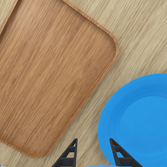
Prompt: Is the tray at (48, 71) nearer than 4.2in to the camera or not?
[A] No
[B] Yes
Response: [A]

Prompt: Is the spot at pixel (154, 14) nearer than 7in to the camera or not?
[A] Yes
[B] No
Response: [B]

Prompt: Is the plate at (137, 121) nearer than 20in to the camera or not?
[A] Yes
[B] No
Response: [A]

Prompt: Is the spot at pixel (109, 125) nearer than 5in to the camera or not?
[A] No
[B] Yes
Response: [A]

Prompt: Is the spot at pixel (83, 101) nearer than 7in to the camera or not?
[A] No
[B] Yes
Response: [A]

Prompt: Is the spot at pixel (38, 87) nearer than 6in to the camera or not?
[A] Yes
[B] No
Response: [B]

